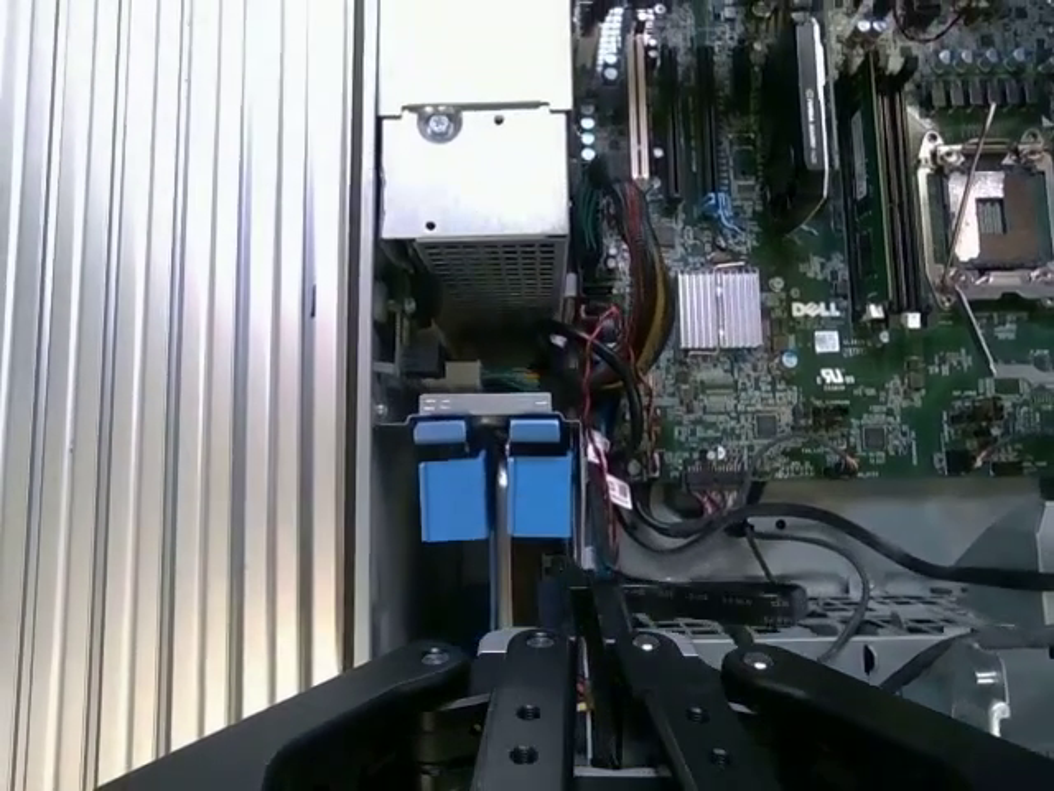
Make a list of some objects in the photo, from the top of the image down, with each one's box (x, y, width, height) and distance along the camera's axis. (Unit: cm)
- green motherboard: [649, 0, 405, 478]; 35.4 cm
- silver heatsink: [679, 270, 85, 81]; 35.2 cm
- black cable: [543, 320, 103, 133]; 28.3 cm
- black cable: [735, 432, 123, 72]; 34.8 cm
- black cable: [585, 465, 33, 105]; 29.3 cm
- black cable: [632, 484, 76, 55]; 35.1 cm
- black cable: [665, 503, 389, 89]; 33.9 cm
- black cable: [616, 509, 67, 46]; 35.1 cm
- black cable: [746, 531, 125, 131]; 26.2 cm
- black cable: [878, 626, 176, 68]; 22.9 cm

